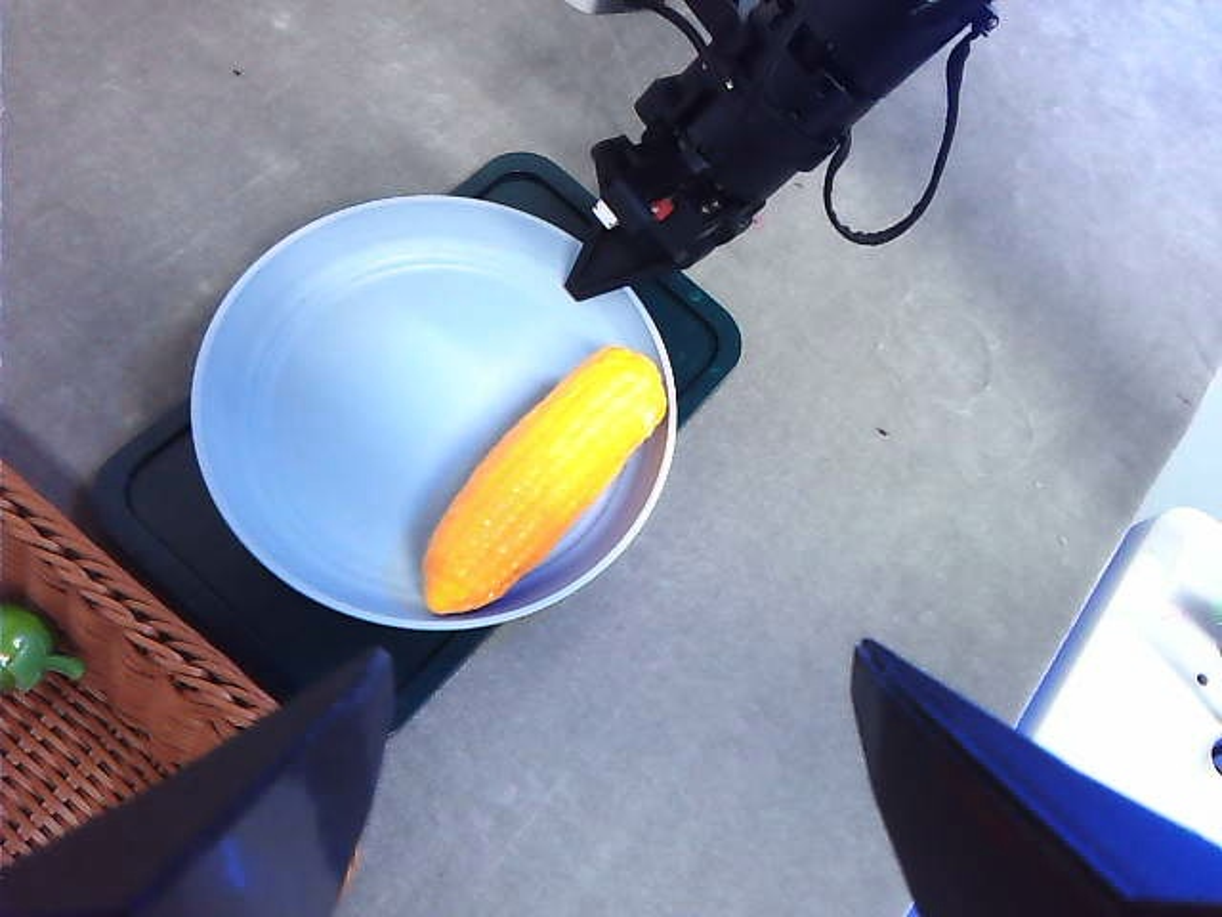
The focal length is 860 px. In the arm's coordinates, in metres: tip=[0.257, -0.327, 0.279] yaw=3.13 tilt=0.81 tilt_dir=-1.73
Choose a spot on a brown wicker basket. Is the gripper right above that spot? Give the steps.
Brown wicker basket: at (159, 698)
Where the gripper would land: (538, 798)
Error right in the image ≈ -0.135 m
Error up in the image ≈ 0.029 m
Image right, in the arm's axes = (cos(yaw), sin(yaw)) = (cos(3.13), sin(3.13)) = (-1.000, 0.012)
Image up, in the arm's axes = (-sin(yaw), cos(yaw)) = (-0.012, -1.000)
Move = error right × image right + error up × image up = -0.135 × (-1.000, 0.012) + 0.029 × (-0.012, -1.000) = (0.135, -0.031) m
Target = tip + move = (0.257, -0.327) + (0.135, -0.031) = (0.392, -0.358) m
Length of the move = √(0.135² + (-0.031)²) = 0.139 m
Lined up (within 0.02 m)? 0.139 ≥ 0.02, so no
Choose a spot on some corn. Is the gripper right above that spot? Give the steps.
Corn: at (566, 449)
Where the gripper would land: (538, 798)
Error right in the image ≈ 0.004 m
Error up in the image ≈ 0.129 m
Image right, in the arm's axes = (cos(yaw), sin(yaw)) = (cos(3.13), sin(3.13)) = (-1.000, 0.012)
Image up, in the arm's axes = (-sin(yaw), cos(yaw)) = (-0.012, -1.000)
Move = error right × image right + error up × image up = 0.004 × (-1.000, 0.012) + 0.129 × (-0.012, -1.000) = (-0.006, -0.129) m
Target = tip + move = (0.257, -0.327) + (-0.006, -0.129) = (0.251, -0.456) m
Length of the move = √((-0.006)² + (-0.129)²) = 0.129 m
Lined up (within 0.02 m)? 0.129 ≥ 0.02, so no
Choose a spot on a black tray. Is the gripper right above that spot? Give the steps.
Black tray: at (149, 497)
Where the gripper would land: (538, 798)
Error right in the image ≈ -0.165 m
Error up in the image ≈ 0.115 m
Image right, in the arm's axes = (cos(yaw), sin(yaw)) = (cos(3.13), sin(3.13)) = (-1.000, 0.012)
Image up, in the arm's axes = (-sin(yaw), cos(yaw)) = (-0.012, -1.000)
Move = error right × image right + error up × image up = -0.165 × (-1.000, 0.012) + 0.115 × (-0.012, -1.000) = (0.164, -0.117) m
Target = tip + move = (0.257, -0.327) + (0.164, -0.117) = (0.421, -0.444) m
Length of the move = √(0.164² + (-0.117)²) = 0.201 m
Lined up (within 0.02 m)? 0.201 ≥ 0.02, so no
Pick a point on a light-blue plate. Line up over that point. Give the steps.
Light-blue plate: at (379, 348)
Where the gripper would land: (538, 798)
Error right in the image ≈ -0.081 m
Error up in the image ≈ 0.190 m
Image right, in the arm's axes = (cos(yaw), sin(yaw)) = (cos(3.13), sin(3.13)) = (-1.000, 0.012)
Image up, in the arm's axes = (-sin(yaw), cos(yaw)) = (-0.012, -1.000)
Move = error right × image right + error up × image up = -0.081 × (-1.000, 0.012) + 0.190 × (-0.012, -1.000) = (0.079, -0.191) m
Target = tip + move = (0.257, -0.327) + (0.079, -0.191) = (0.336, -0.518) m
Length of the move = √(0.079² + (-0.191)²) = 0.207 m
Lined up to begin with (within 0.02 m)? 0.207 ≥ 0.02, so no
